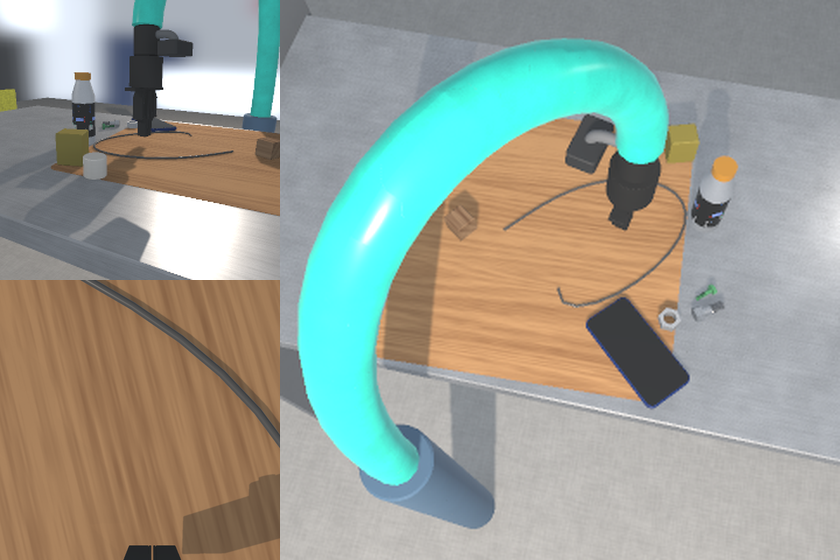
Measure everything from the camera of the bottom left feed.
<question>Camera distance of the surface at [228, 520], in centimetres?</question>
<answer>Approx. 16.2 cm.</answer>
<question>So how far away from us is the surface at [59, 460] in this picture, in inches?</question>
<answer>Approx. 6.4 in.</answer>
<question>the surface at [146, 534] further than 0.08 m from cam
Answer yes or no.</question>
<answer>Yes.</answer>
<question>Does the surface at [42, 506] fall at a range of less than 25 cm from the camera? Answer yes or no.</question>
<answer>Yes.</answer>
